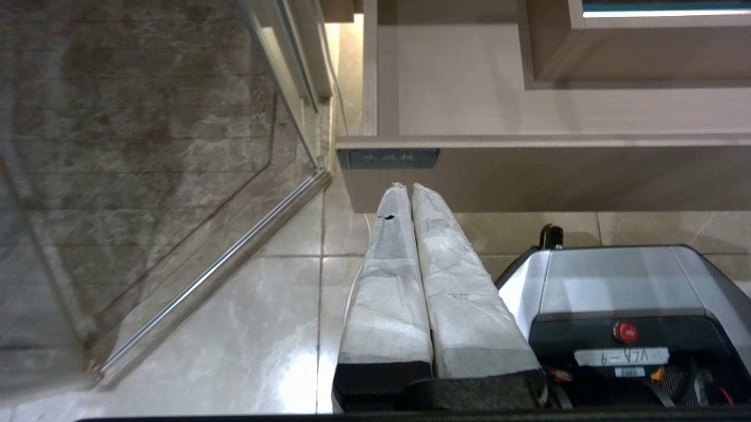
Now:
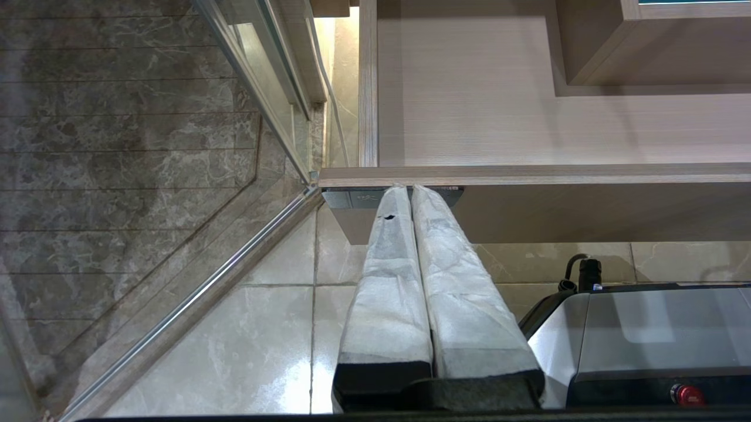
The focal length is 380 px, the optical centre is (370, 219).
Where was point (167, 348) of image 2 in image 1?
[193, 309]
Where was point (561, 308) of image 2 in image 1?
[526, 263]
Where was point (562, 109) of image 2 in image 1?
[531, 101]
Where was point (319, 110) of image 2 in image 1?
[326, 104]
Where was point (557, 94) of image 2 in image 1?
[526, 87]
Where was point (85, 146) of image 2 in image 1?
[119, 135]
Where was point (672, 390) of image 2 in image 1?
[615, 328]
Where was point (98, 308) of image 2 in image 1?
[132, 274]
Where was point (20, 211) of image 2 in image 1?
[63, 191]
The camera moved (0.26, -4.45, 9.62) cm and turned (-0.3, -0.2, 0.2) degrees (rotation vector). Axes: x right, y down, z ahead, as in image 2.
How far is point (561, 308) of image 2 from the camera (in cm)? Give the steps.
In image 1: (526, 263)
Lens distortion: small
Corrected for the turn = (526, 263) rotated by (0.3, 0.2, -0.2) degrees = (528, 260)
Disparity in y = 260 - 308 = -48 px
Pixels from centre = 260 - 219 = 41 px
Depth = (focal length * move down - pixels from centre * move ahead) / disparity = (380 * (-4.45) - 41 * 9.62) / (-48) = (-1691 - 394.42) / (-48) = -2085.42 / (-48) = 43.4 cm
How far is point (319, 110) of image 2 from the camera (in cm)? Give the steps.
In image 1: (326, 104)
Lens distortion: small
Corrected for the turn = (326, 104) rotated by (0.3, 0.2, -0.2) degrees = (327, 102)
Disparity in x = 327 - 319 = 8 px, too small to triangulate
Estimated depth ~ 72.5 cm
